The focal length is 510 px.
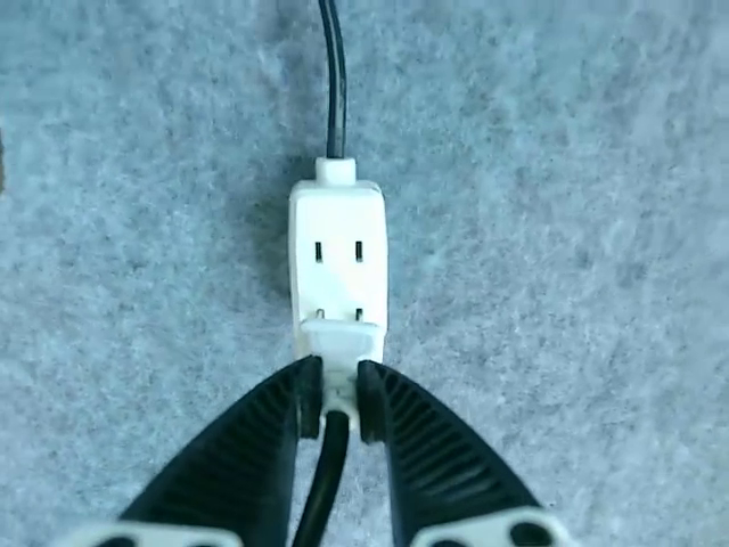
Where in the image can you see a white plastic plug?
(340, 342)

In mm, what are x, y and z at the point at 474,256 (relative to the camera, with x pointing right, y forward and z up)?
(34, 180, 6)

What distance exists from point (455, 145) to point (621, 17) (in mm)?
64

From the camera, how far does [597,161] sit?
17.5 cm

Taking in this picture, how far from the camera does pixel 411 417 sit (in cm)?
10.5

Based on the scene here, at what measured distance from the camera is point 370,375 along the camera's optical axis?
0.401 feet

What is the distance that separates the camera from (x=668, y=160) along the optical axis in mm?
178

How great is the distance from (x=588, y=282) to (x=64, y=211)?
0.177 m

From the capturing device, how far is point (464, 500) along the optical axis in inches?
3.26

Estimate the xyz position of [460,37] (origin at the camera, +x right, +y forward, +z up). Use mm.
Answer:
(25, 156, 72)

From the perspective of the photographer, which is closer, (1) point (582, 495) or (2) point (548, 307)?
(2) point (548, 307)

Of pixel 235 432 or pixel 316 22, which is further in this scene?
pixel 316 22

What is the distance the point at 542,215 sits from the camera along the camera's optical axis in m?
0.178

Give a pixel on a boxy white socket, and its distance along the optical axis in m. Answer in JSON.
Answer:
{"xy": [340, 252], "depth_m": 0.143}

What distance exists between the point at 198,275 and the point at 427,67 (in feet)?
0.322

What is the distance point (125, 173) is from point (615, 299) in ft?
0.569

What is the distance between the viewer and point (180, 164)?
0.518 ft

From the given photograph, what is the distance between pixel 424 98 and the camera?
16.1 cm

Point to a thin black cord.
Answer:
(332,79)
